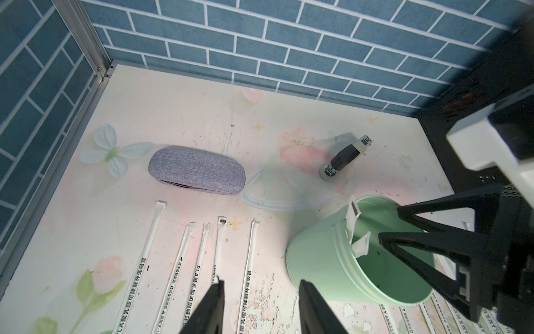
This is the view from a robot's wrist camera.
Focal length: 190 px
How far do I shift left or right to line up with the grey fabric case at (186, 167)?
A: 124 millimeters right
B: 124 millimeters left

B

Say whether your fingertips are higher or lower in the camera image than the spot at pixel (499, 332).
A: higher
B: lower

A

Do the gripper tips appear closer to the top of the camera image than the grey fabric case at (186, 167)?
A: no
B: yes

A

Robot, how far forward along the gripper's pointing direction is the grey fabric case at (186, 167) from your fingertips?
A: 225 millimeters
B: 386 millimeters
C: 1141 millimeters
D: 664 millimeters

A

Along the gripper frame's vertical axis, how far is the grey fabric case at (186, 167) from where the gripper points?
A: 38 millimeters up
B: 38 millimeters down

B

